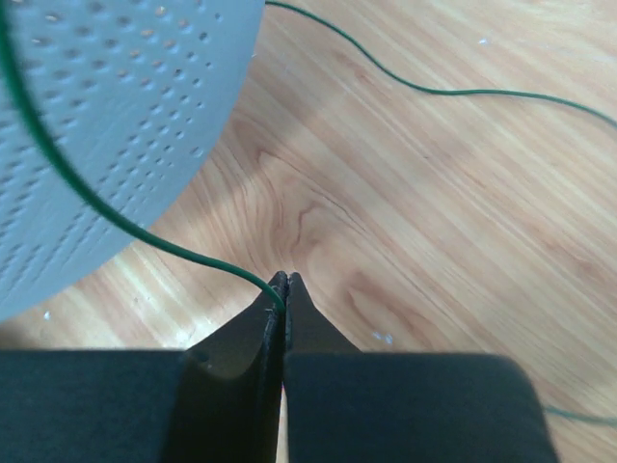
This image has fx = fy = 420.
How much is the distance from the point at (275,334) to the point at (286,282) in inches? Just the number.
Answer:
1.8
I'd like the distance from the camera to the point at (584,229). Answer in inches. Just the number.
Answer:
7.7
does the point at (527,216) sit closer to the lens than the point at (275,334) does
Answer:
No.
